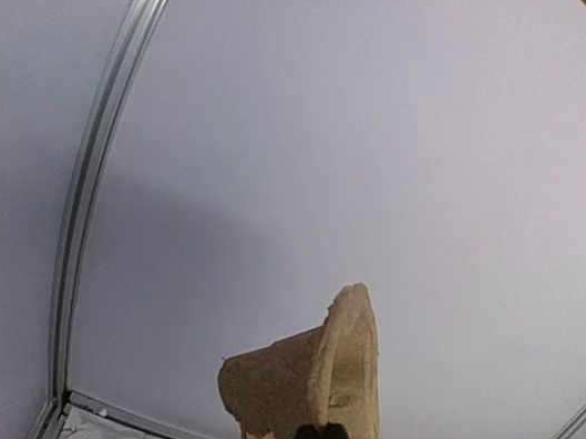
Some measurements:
is point 89,274 closer than 1000 mm to the camera
yes

Which object, point 139,255 or point 392,14, has more distance to the camera?
point 139,255

What distance is point 164,217 from the camera at? I need it in millimetres.
470

Looking at this photo, what's the depth of point 141,59? I need it in millimetres.
399

camera to point 73,177 distance pls
I need it in millimetres.
420

Along the viewing direction, how far away is point 348,121? I need it in millimetres.
438

